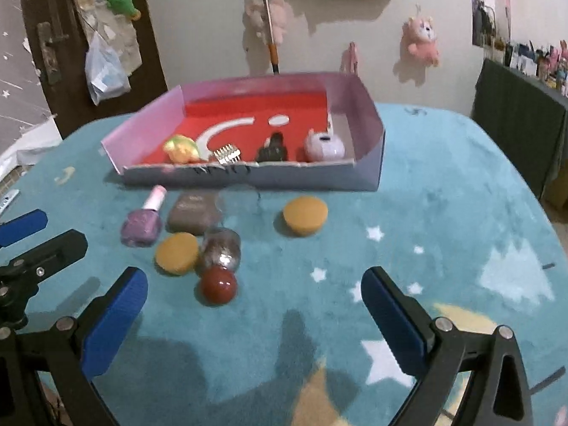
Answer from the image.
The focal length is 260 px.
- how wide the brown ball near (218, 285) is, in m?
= 0.025
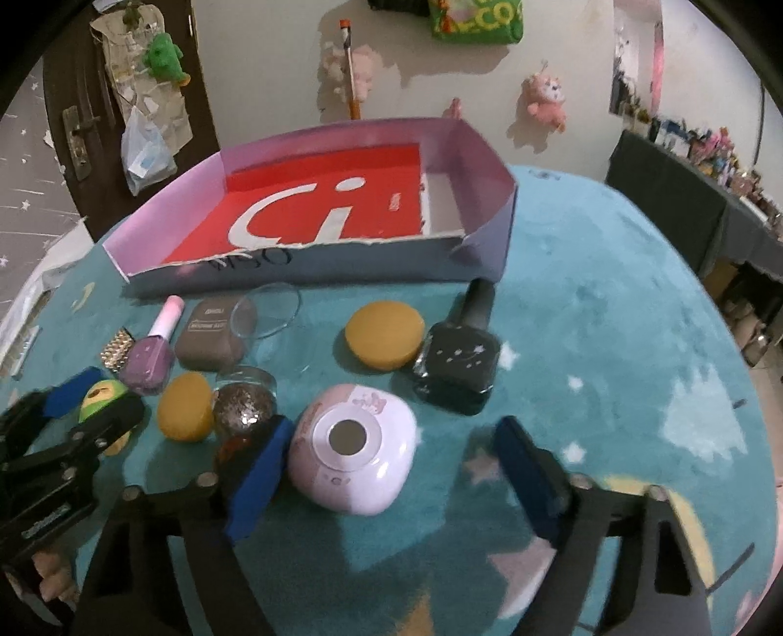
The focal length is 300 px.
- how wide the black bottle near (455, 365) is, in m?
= 0.033
